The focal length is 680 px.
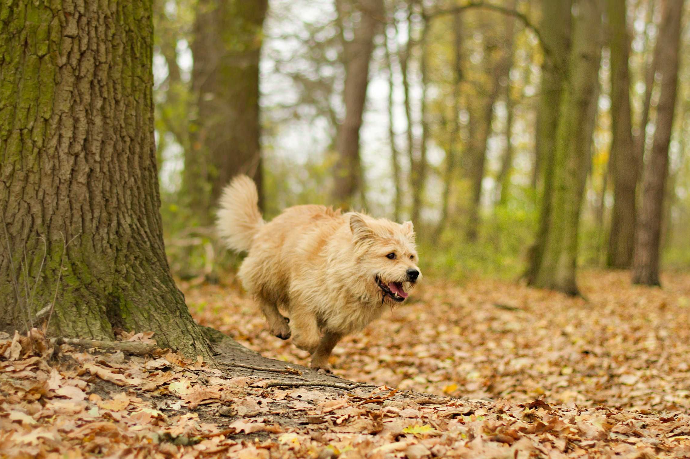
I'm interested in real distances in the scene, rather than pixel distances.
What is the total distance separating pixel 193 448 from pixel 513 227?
43.1 feet

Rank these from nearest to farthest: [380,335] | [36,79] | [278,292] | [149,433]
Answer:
1. [149,433]
2. [36,79]
3. [278,292]
4. [380,335]

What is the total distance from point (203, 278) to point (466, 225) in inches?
487

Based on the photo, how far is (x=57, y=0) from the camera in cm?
430

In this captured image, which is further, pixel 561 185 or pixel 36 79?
pixel 561 185

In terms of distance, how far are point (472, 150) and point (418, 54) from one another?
384 cm

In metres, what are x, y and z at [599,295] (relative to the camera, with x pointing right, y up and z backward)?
(4.59, -1.19, -12.17)

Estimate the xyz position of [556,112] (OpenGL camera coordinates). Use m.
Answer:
(4.38, 2.42, -13.86)

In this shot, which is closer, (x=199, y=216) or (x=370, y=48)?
(x=199, y=216)

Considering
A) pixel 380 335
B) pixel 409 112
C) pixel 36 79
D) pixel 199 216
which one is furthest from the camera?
pixel 409 112

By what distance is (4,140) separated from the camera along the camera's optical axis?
4.22 m

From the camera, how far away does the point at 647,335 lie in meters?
8.30

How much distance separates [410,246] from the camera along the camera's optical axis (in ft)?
19.0

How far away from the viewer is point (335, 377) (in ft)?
16.1

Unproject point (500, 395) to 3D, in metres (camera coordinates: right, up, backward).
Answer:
(1.31, -1.38, -5.70)

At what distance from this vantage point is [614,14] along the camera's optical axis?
16737 millimetres

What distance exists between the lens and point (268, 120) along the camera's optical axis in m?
18.4

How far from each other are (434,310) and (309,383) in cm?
516

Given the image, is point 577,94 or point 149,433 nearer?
point 149,433

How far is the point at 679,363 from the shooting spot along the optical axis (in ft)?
22.7

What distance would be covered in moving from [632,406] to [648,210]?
31.5ft

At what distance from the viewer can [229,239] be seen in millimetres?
6928

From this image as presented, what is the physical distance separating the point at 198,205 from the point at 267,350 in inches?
156
